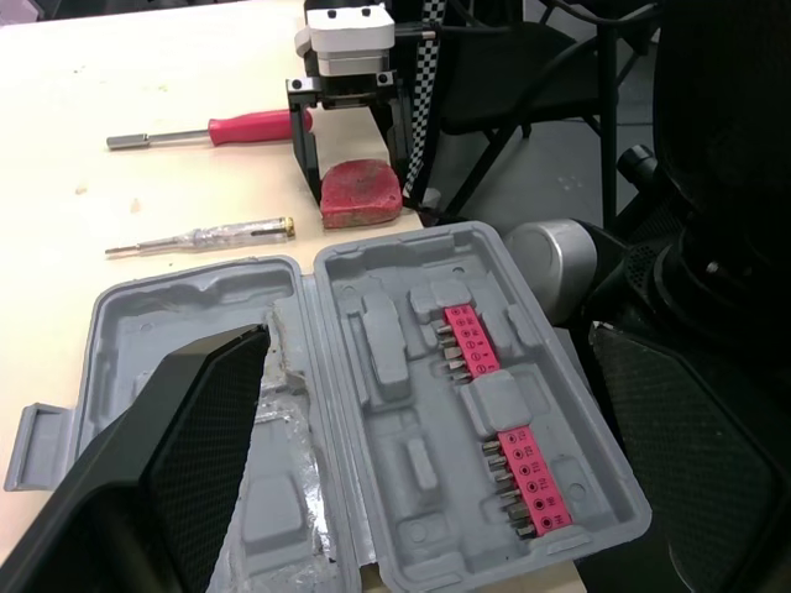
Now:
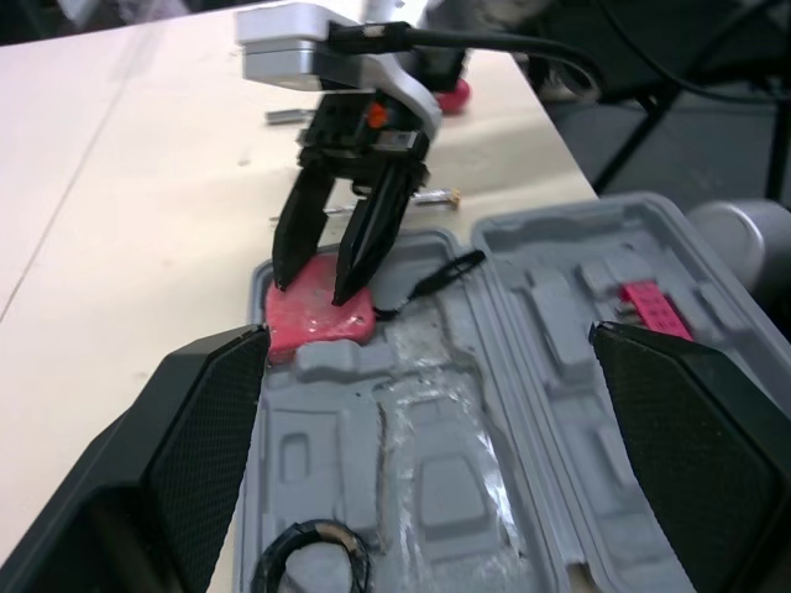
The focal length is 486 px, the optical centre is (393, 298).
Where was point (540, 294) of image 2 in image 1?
[369, 319]
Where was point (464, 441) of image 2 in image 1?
[291, 459]
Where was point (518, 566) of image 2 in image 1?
[328, 571]
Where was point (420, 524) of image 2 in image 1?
[242, 540]
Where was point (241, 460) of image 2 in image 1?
on the gripper
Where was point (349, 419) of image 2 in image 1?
hidden
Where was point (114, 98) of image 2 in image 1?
out of view
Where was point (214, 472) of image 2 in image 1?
on the gripper
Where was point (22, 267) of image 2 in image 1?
out of view
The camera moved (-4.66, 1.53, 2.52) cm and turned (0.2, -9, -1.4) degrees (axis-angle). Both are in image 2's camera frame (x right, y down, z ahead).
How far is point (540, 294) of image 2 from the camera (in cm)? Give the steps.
Match in image 1: (369, 319)
Lens distortion: small
With the camera's turn undone = (369, 319) rotated by (-0.2, 9, 1.4) degrees = (445, 321)
Disparity in x = 445 - 540 = -95 px
Pixels from centre = 445 - 393 = 52 px
Depth = (focal length * move right - pixels from centre * move ahead) / disparity = (486 * (-4.66) - 52 * 2.52) / (-95) = (-2264.76 - 131.04) / (-95) = -2395.8 / (-95) = 25.2 cm
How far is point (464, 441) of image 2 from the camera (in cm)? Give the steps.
Match in image 1: (291, 459)
Lens distortion: small
With the camera's turn undone = (291, 459) rotated by (-0.2, 9, 1.4) degrees = (365, 456)
Disparity in x = 365 - 464 = -99 px
Pixels from centre = 365 - 393 = -28 px
Depth = (focal length * move right - pixels from centre * move ahead) / disparity = (486 * (-4.66) - (-28) * 2.52) / (-99) = (-2264.76 - (-70.56)) / (-99) = -2194.2 / (-99) = 22.2 cm
